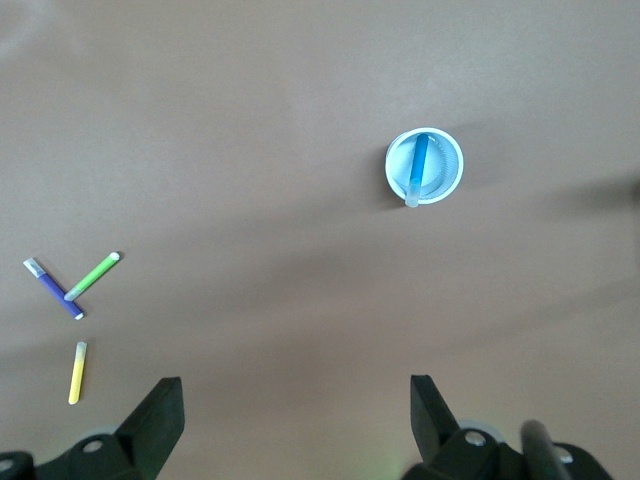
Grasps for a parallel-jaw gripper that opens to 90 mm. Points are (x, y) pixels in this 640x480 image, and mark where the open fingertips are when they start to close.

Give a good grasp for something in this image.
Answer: [[381, 191], [433, 167]]

